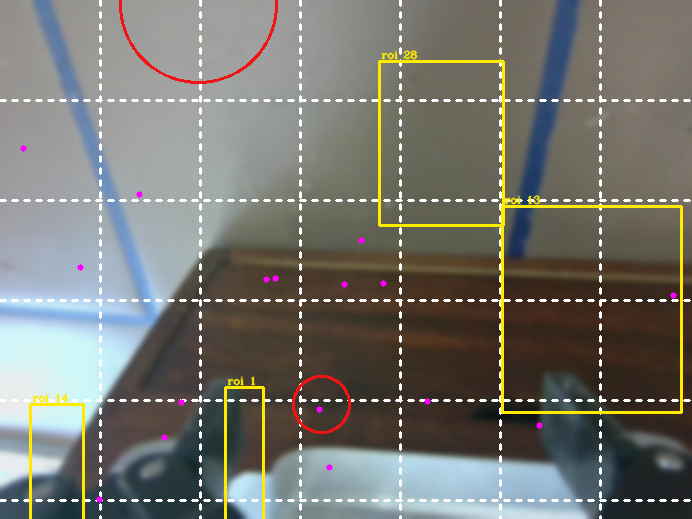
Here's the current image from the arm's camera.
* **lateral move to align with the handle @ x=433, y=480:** Right 1.5 centimetres.
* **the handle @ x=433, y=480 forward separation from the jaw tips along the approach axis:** 0.6 centimetres.
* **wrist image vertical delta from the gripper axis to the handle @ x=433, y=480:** Down 3.9 centimetres.
